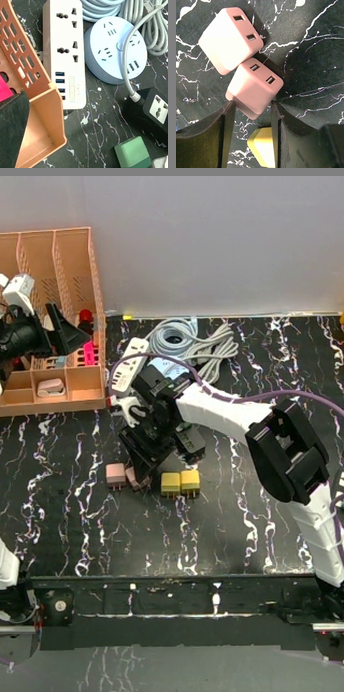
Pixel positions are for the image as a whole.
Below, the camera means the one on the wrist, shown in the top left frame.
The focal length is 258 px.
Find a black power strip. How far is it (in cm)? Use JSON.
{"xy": [156, 112], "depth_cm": 38.6}
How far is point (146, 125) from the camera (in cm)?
39.6
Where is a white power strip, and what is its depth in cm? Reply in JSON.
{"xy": [65, 49], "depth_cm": 34.6}
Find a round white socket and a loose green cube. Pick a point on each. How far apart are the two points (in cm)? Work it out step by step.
Round white socket: at (116, 49), depth ≈ 40.3 cm
Loose green cube: at (133, 156), depth ≈ 36.4 cm
Offset across the image ≈ 15.6 cm
Depth offset = 40.3 − 36.4 = 3.9 cm
Straight-line distance = √(offset across the image² + depth offset²) = √(15.6² + 3.9²) = 16.1 cm
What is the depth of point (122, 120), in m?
0.404
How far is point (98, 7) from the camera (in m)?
0.409
